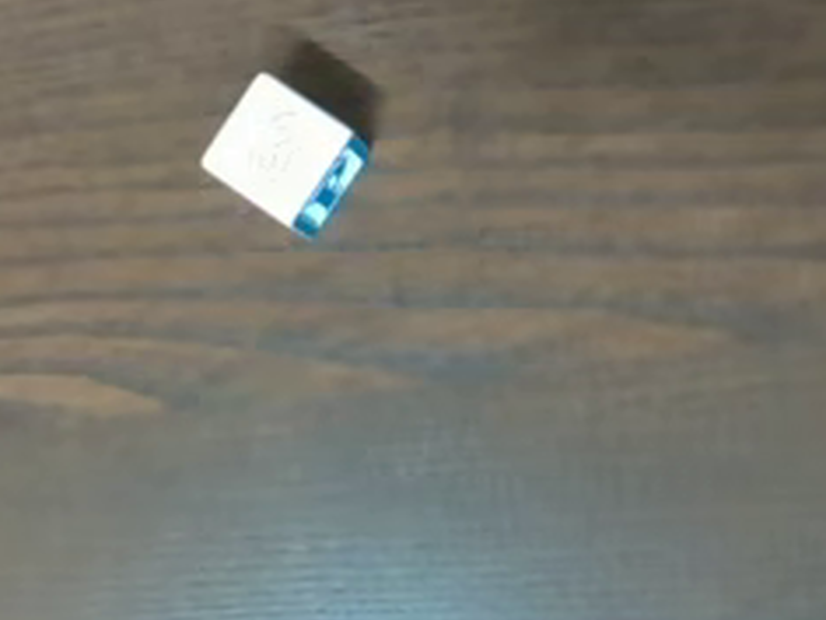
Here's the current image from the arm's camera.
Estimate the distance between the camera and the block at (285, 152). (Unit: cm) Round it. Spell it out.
thirty centimetres

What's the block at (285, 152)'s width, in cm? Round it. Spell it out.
four centimetres

